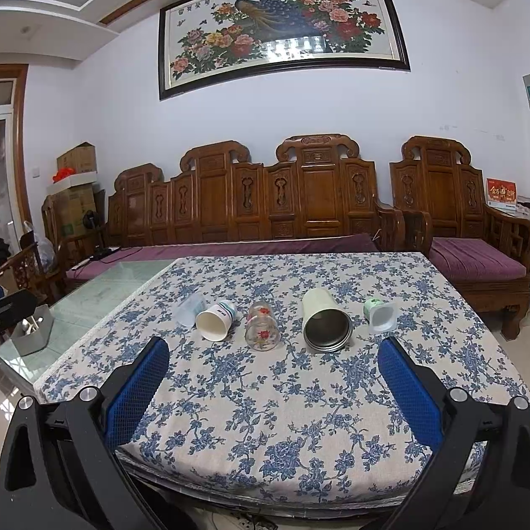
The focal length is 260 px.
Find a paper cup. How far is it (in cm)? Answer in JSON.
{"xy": [213, 323], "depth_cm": 50.9}
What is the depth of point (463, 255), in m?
1.004
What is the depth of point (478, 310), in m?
0.900
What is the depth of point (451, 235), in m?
1.357
